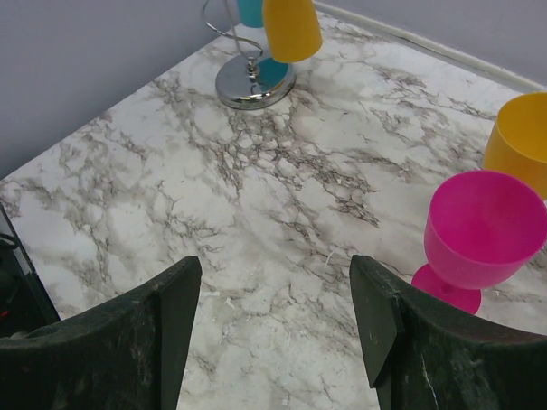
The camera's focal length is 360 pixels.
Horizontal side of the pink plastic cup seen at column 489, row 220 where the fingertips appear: left
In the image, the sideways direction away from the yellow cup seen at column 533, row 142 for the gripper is left.
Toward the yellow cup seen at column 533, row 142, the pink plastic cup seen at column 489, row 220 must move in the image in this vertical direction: up.
